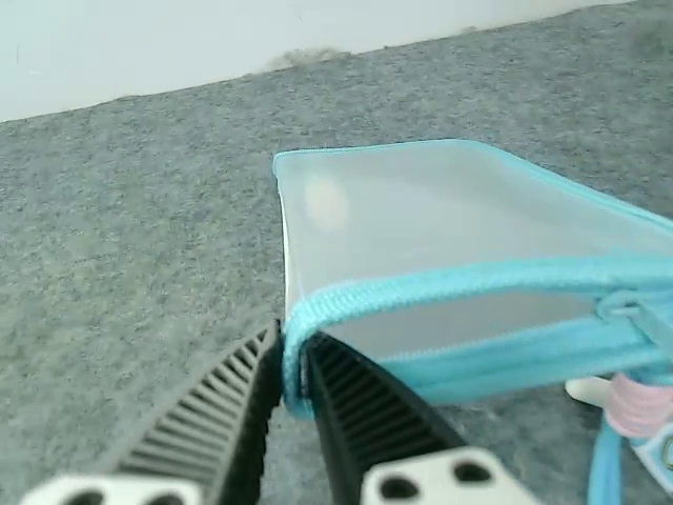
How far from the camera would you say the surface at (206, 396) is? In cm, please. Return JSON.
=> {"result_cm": 10}
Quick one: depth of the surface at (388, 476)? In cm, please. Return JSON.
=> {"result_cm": 7}
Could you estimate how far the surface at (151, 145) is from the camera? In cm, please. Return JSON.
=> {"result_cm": 37}
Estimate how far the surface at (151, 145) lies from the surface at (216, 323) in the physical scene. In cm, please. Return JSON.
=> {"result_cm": 19}
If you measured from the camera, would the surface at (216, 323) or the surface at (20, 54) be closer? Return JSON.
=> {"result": "surface at (216, 323)"}
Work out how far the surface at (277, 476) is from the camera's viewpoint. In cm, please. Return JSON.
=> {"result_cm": 19}
